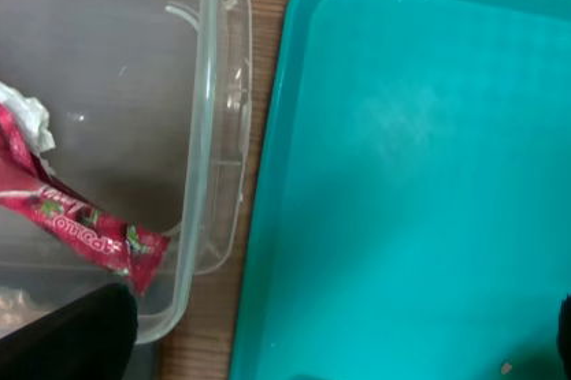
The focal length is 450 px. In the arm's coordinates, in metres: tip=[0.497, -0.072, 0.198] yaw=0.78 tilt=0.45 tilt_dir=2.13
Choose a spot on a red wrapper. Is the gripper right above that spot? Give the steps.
Red wrapper: pixel (40, 197)
Spot straight below the gripper: (314, 198)
Error right in the picture ≈ -0.137 m
Error up in the picture ≈ 0.008 m
Picture right, in the arm's axes = (cos(yaw), sin(yaw)) = (cos(0.78), sin(0.78)) = (0.711, 0.703)
Picture up, in the arm's axes = (-sin(yaw), cos(yaw)) = (-0.703, 0.711)
Move = error right × picture right + error up × picture up = -0.137 × (0.711, 0.703) + 0.008 × (-0.703, 0.711) = (-0.103, -0.091) m
New position = tip + move = (0.497, -0.072) + (-0.103, -0.091) = (0.394, -0.163) m
Length of the move = √((-0.103)² + (-0.091)²) = 0.137 m
Lined up (within 0.02 m)? 0.137 ≥ 0.02, so no
